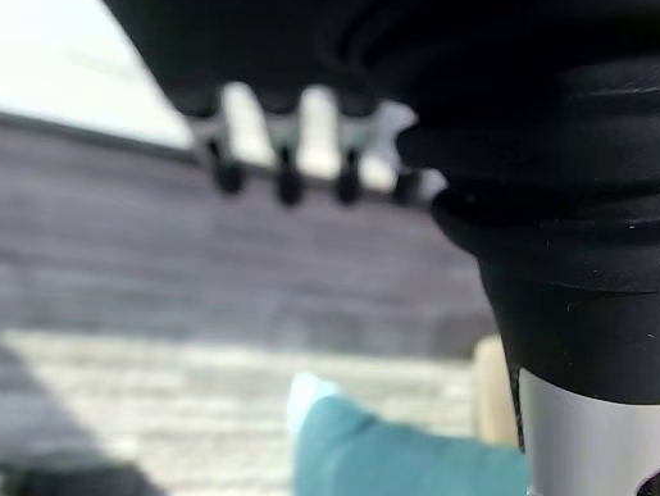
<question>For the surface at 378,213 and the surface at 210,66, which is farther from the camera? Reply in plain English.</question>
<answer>It would be the surface at 378,213.</answer>
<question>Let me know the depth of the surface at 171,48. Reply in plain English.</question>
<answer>The surface at 171,48 sits about 0.094 meters away.</answer>
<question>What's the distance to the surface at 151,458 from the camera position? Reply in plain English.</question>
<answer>0.467 meters.</answer>
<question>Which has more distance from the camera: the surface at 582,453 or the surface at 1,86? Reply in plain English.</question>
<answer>The surface at 1,86 is more distant.</answer>
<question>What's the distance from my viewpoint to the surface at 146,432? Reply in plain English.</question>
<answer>About 0.474 meters from the camera.</answer>
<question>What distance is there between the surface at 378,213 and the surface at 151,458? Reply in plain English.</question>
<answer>It comes to 0.470 meters.</answer>
